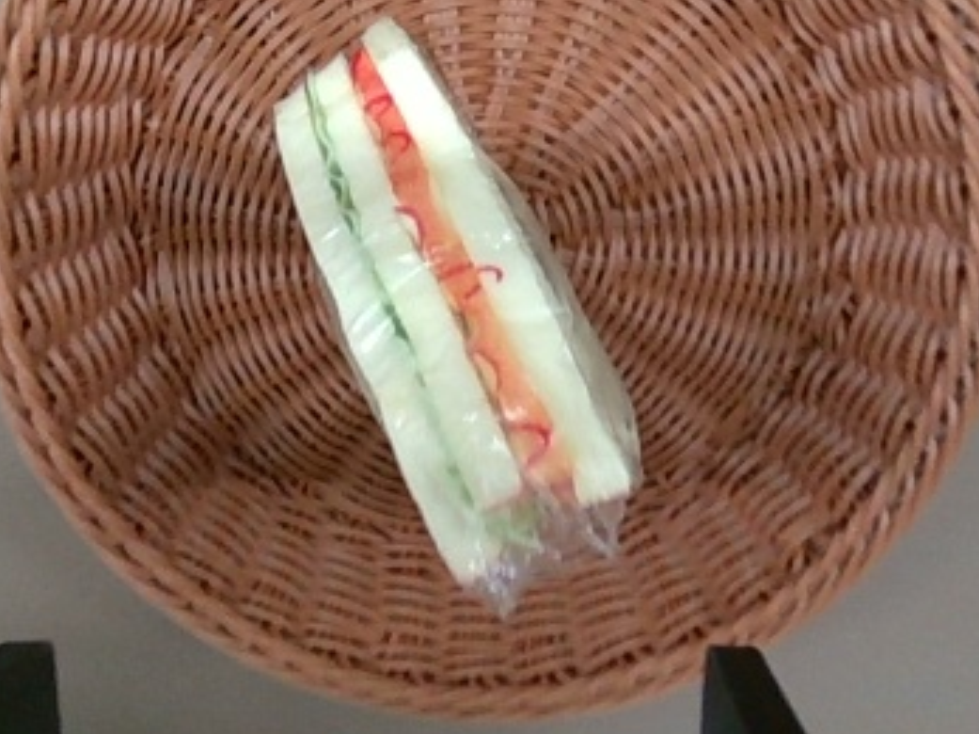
Along the tool axis, the round reddish-brown woven wicker basket located at (x=828, y=40) sits beyond the tool tip by 17.1 centimeters.
Lining my fingers up with the round reddish-brown woven wicker basket located at (x=828, y=40) takes a sideways move of 11.7 centimeters right.
